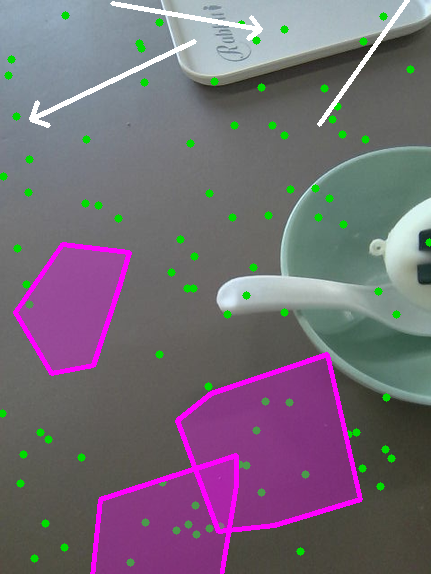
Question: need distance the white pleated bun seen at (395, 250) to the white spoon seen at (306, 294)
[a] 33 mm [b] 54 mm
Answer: b

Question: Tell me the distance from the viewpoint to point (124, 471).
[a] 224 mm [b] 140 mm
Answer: a

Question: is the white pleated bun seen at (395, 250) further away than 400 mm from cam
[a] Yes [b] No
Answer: b

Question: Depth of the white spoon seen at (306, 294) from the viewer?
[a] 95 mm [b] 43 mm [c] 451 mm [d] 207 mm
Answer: d

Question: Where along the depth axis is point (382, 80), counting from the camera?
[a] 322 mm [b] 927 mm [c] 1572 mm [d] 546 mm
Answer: a

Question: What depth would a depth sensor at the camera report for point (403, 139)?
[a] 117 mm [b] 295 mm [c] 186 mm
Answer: b

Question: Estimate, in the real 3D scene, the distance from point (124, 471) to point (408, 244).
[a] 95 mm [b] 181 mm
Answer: b

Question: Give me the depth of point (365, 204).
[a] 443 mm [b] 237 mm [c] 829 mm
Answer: b

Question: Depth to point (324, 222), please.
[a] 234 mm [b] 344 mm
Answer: a

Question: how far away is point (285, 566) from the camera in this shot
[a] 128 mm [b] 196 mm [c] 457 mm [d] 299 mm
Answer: b

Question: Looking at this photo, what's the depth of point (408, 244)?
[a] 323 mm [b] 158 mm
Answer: b

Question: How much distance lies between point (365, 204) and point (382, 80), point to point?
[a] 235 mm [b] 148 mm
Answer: b

